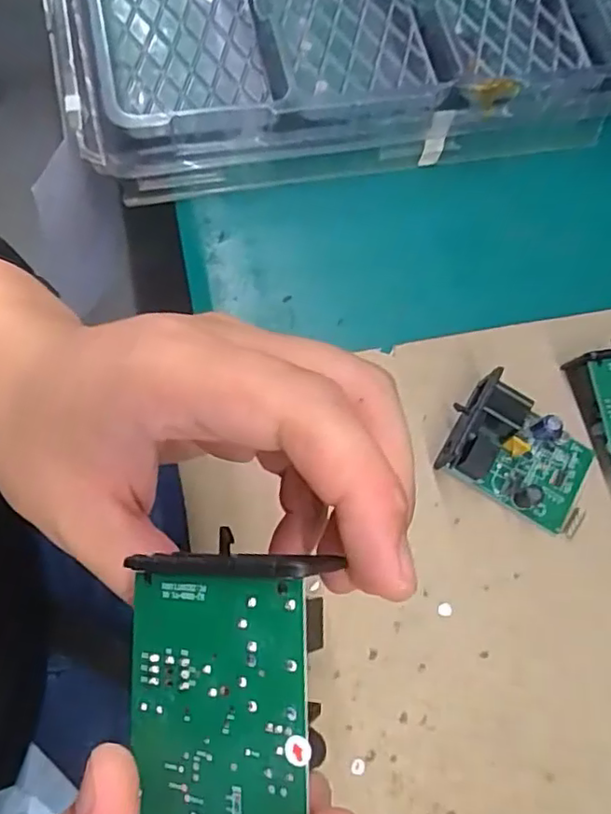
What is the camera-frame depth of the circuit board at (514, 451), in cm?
29.4
